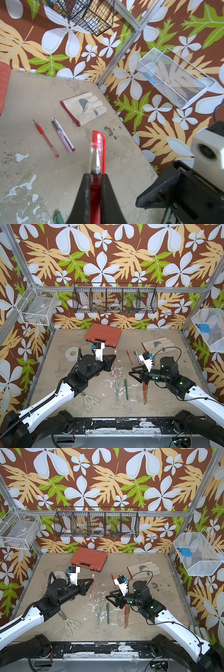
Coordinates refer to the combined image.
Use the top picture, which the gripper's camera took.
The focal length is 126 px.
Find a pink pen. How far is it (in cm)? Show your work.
Pixel: (63, 141)
Endpoints: (53, 121), (70, 152)
Size in the image = √((70 − 53)² + (152 − 121)²) = 35 px
Physical size ≈ 11.8 cm
Depth = focal length × physical size / size in the image = 126 × 11.8 / 35 = 42.5 cm
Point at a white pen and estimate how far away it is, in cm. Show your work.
Pixel: (61, 129)
Endpoints: (53, 118), (74, 150)
Size in the image = √((74 − 53)² + (150 − 118)²) = 38 px
Physical size ≈ 13.3 cm
Depth = focal length × physical size / size in the image = 126 × 13.3 / 38 = 44.1 cm
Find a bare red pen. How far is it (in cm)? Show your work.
Pixel: (46, 138)
Endpoints: (33, 120), (58, 157)
Size in the image = √((58 − 33)² + (157 − 120)²) = 45 px
Physical size ≈ 13.8 cm
Depth = focal length × physical size / size in the image = 126 × 13.8 / 45 = 38.6 cm
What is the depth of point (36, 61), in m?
0.55
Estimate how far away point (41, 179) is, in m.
0.32
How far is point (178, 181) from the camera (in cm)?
19.0
